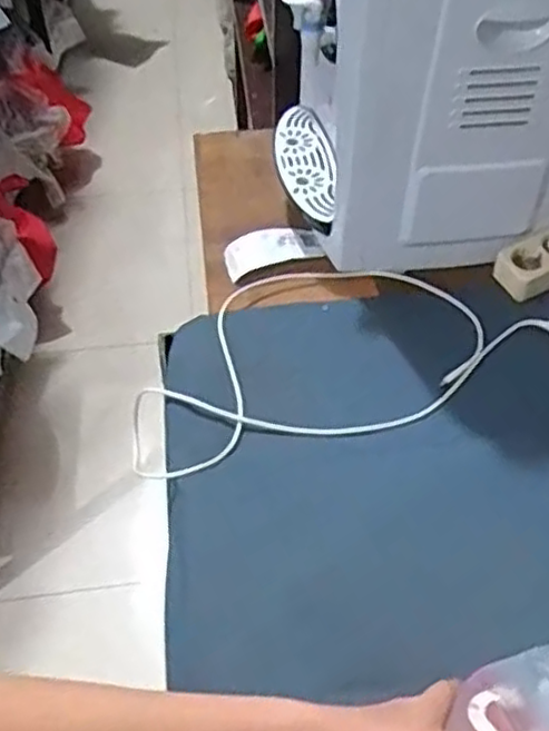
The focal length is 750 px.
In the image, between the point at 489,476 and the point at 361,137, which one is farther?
the point at 361,137

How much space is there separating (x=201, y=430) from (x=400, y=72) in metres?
0.405

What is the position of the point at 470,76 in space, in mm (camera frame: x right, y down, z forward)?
(193, -285, 713)

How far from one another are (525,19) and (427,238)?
0.273 m

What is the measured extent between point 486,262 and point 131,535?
3.142ft

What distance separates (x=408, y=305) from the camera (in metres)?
0.870

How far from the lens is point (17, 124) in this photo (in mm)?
2002

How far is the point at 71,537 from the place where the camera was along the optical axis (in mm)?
1546

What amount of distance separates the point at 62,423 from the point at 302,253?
1.024 metres

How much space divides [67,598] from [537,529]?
1.069m

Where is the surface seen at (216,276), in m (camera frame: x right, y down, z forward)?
(-0.072, -0.112, 0.937)

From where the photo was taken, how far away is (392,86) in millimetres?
733

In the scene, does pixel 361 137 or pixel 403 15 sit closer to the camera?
pixel 403 15

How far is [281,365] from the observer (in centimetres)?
87.1

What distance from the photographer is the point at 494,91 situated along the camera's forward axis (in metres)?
0.732

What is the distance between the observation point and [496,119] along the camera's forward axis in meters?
0.758

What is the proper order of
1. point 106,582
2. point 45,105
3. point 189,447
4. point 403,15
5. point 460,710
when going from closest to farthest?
point 460,710, point 403,15, point 189,447, point 106,582, point 45,105

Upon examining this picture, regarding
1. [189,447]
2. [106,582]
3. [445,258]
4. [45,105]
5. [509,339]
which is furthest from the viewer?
[45,105]

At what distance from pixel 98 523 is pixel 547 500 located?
3.562ft

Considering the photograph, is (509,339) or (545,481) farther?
(509,339)

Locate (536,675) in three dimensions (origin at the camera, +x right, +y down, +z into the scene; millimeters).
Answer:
(163, 193, 478)

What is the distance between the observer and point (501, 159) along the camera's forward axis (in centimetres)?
79.7

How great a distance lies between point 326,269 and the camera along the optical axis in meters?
0.938
